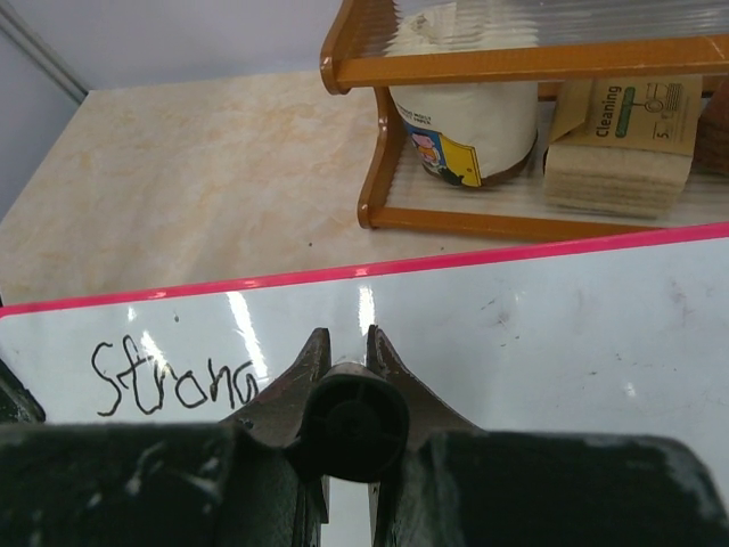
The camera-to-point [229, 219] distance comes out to 53.5 centimeters.
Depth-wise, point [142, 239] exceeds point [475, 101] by 23.0 centimeters.
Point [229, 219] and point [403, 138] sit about 22.6 centimeters from each other.
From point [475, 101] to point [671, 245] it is 20.3 centimeters.
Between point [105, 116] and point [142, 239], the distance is 32.0 centimeters.
